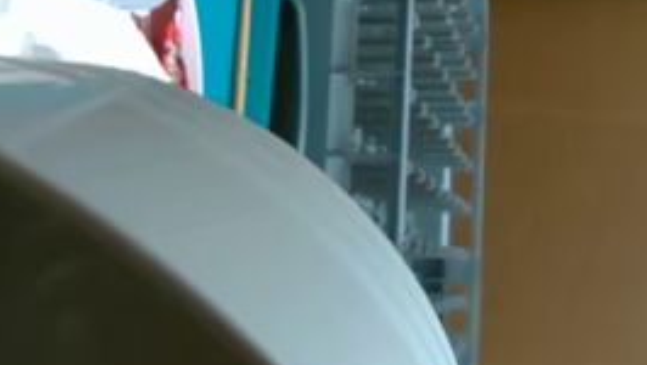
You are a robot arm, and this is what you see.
* **pixel <193, 30> distance to camera (meters):** 0.372
* **distant one of pixel <113, 103>, pixel <633, 144>:** pixel <633, 144>
* **more distant: pixel <558, 244> or pixel <387, 358>:** pixel <558, 244>
* **estimated depth of pixel <621, 166> (meters):** 1.121
* **pixel <113, 103>–pixel <387, 358> distance (meters):** 0.037
* **depth reading for pixel <516, 305> (meters):** 1.139
* **true distance pixel <516, 305> to pixel <633, 144> (meters):** 0.296
